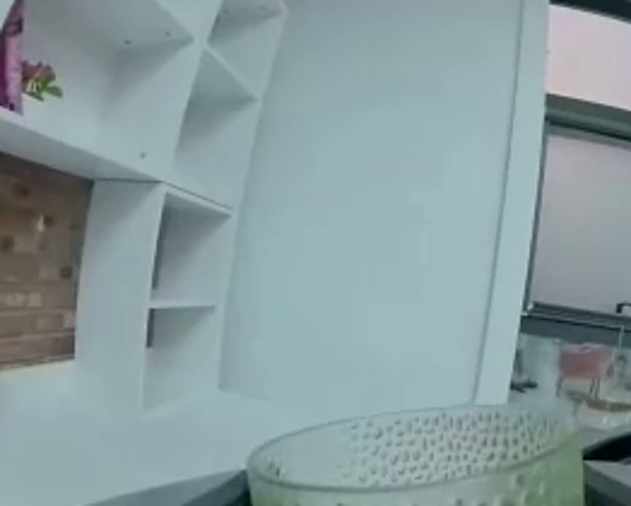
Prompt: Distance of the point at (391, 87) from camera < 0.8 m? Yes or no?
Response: no

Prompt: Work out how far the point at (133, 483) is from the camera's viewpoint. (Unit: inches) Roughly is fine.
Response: 20 in.

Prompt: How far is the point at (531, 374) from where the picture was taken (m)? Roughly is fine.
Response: I'd estimate 1.10 m.

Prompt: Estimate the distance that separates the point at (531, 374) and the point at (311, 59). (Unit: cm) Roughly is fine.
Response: ~135 cm

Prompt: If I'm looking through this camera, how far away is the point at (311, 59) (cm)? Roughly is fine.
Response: 119 cm from the camera.

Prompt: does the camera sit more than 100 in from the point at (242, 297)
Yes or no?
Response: no

